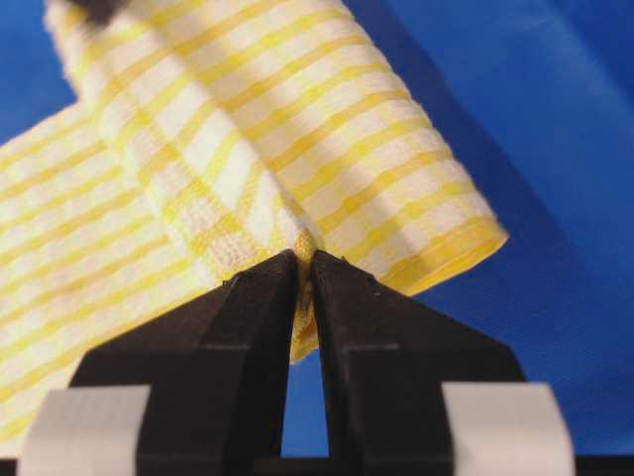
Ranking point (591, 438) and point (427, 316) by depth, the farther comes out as point (591, 438).
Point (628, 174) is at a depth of 207 mm.
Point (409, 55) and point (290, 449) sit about 147 mm from each other.
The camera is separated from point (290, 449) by 208 mm.
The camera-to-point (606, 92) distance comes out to 217 mm.
